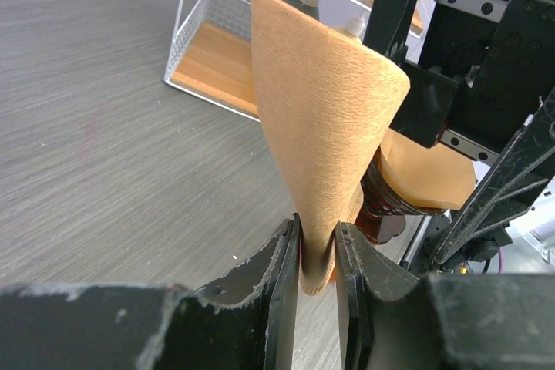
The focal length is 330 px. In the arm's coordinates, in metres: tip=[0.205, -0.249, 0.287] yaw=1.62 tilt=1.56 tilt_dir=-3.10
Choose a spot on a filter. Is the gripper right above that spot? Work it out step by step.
Filter: at (330, 116)
Where the gripper would land: (318, 226)
Offset right in the image ≈ -0.023 m, after correcting for the viewing angle (in raw pixels, the point is right of the landing spot)
Offset up in the image ≈ 0.002 m
Image right, in the arm's axes = (cos(yaw), sin(yaw)) = (cos(1.62), sin(1.62)) = (-0.049, 0.999)
Image up, in the arm's axes = (-sin(yaw), cos(yaw)) = (-0.999, -0.049)
Move = offset right × image right + offset up × image up = -0.023 × (-0.049, 0.999) + 0.002 × (-0.999, -0.049) = (-0.001, -0.023) m
Goal = tip + move = (0.205, -0.249) + (-0.001, -0.023) = (0.204, -0.272) m
Length of the move = √((-0.001)² + (-0.023)²) = 0.023 m
Lined up (within 0.02 m)? 0.023 ≥ 0.02, so no
